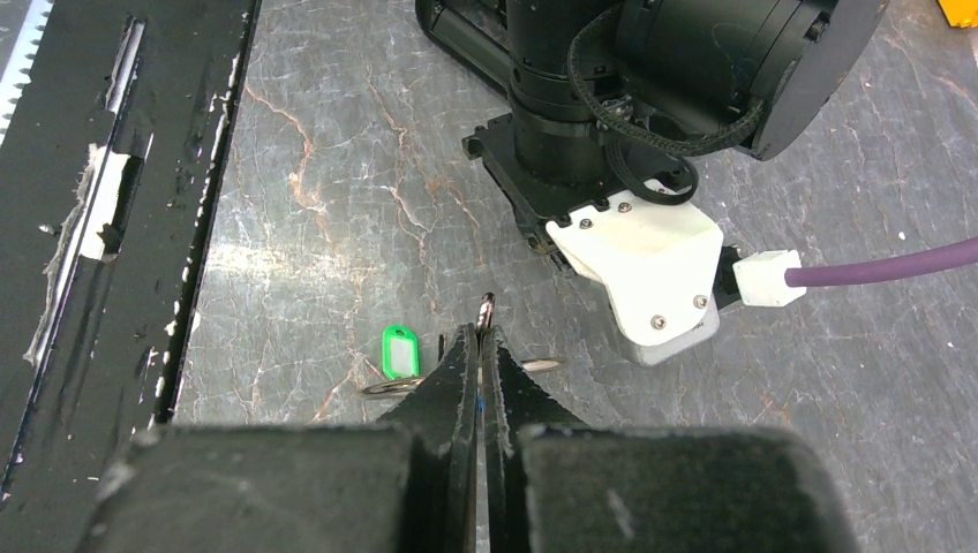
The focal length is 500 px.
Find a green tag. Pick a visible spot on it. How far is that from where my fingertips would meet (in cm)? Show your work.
Where the fingertips would meet: pixel (481, 334), depth ≈ 15.0 cm
Green tag: pixel (401, 365), depth ≈ 30.1 cm
Forward = object depth - fingertip depth = 30.1 - 15.0 = 15.1 cm
Right of the fingertips ≈ -4.9 cm
Down from the fingertips ≈ 3.6 cm
Straight-line distance = sqrt(forward^2 + right^2 + down^2) = sqrt(15.1^2 + (-4.9)^2 + 3.6^2) = 16.3 cm
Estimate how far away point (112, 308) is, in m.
0.284
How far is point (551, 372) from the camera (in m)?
0.332
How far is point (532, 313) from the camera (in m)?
0.340
